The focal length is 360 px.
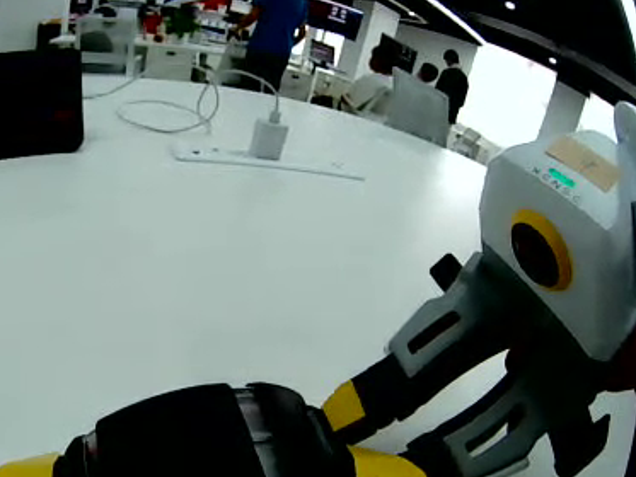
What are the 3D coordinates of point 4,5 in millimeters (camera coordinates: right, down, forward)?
(-3791, -3449, 2765)

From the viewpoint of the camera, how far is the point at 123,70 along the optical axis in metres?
2.36

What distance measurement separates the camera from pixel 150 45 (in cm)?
255.6

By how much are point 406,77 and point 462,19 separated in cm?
477.4

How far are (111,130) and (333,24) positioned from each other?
4.11 m

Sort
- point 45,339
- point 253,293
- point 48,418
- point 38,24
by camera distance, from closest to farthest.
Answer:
point 48,418 → point 45,339 → point 253,293 → point 38,24

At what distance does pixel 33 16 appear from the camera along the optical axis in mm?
3155

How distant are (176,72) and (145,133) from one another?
2.95m

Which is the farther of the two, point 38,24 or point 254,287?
point 38,24

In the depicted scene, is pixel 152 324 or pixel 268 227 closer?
pixel 152 324

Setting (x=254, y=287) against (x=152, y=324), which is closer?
(x=152, y=324)

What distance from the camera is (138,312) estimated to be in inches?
7.57

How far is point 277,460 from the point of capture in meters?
0.07

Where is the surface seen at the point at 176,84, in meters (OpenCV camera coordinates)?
(-0.334, -0.405, 0.820)

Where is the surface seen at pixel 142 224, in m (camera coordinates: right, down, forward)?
(-0.139, -0.014, 0.267)

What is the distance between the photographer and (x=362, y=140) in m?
0.85

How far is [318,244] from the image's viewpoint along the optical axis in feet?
1.11

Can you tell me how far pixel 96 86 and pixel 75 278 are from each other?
655mm

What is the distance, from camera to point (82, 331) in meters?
0.16

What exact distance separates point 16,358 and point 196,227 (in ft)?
0.60

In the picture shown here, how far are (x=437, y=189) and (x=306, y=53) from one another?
3.57m

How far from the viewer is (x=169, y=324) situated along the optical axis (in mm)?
194

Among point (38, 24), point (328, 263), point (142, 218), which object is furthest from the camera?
point (38, 24)
